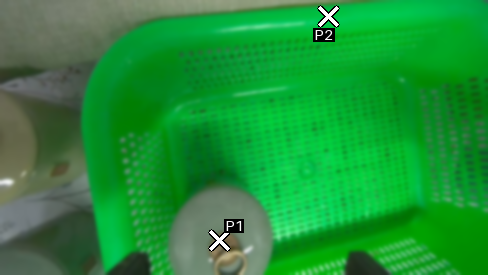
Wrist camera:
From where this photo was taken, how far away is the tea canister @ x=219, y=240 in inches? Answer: Approx. 6.2in
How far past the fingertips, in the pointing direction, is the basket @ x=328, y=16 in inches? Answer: Approx. 5.2in
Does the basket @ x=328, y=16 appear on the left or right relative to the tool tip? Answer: Right
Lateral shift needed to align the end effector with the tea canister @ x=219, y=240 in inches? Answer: 0.9in left
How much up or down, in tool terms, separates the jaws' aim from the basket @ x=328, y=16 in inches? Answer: 3.5in up
